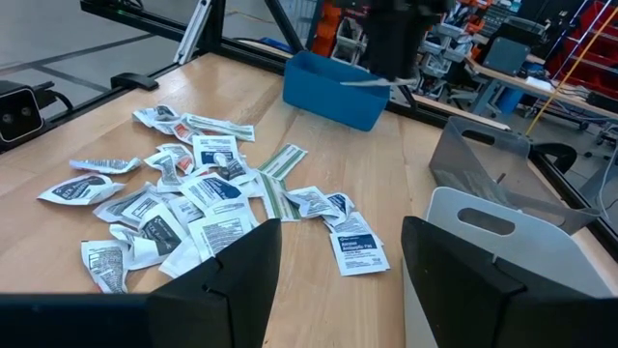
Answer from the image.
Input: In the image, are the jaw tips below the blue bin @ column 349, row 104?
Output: Yes.
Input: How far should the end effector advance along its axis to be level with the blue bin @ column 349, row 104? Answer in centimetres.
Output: 44.4 centimetres.
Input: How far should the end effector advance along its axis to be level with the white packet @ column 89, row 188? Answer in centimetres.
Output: 16.1 centimetres.
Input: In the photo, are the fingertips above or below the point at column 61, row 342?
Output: Above.
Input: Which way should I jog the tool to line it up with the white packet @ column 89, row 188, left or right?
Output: Left.
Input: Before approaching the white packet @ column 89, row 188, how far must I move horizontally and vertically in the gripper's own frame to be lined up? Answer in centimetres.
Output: Left by 21.2 centimetres, then down by 5.5 centimetres.
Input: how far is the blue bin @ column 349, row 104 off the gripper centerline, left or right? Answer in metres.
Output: Right by 0.053 metres.
